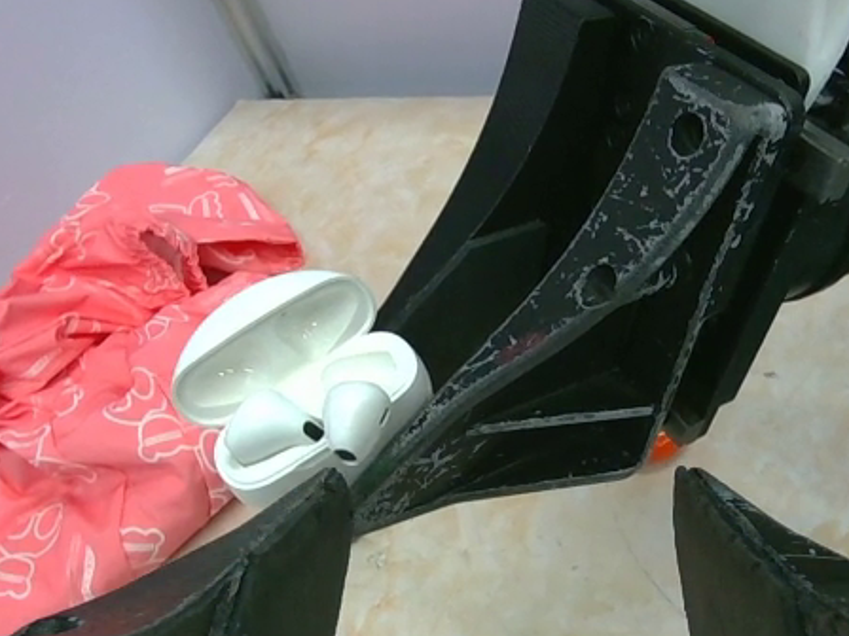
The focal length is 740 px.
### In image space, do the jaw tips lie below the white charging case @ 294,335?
Yes

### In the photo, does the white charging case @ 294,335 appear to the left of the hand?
Yes

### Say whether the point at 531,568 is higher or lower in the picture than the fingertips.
Lower

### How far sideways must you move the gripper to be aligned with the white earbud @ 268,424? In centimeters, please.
Left by 5.0 centimetres

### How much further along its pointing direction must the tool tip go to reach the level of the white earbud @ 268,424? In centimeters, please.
About 1.0 centimetres

